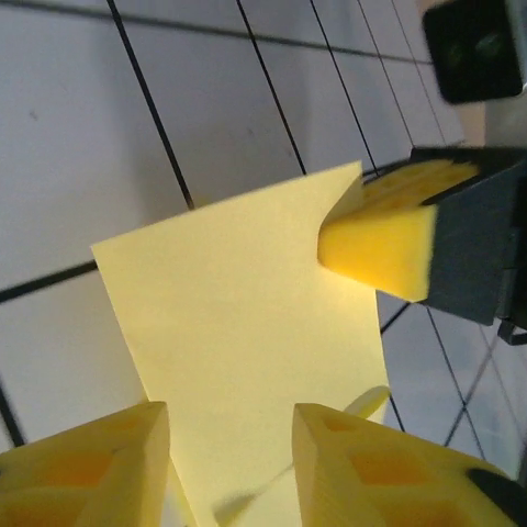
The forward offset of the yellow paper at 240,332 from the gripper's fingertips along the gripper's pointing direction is 0.05 m.
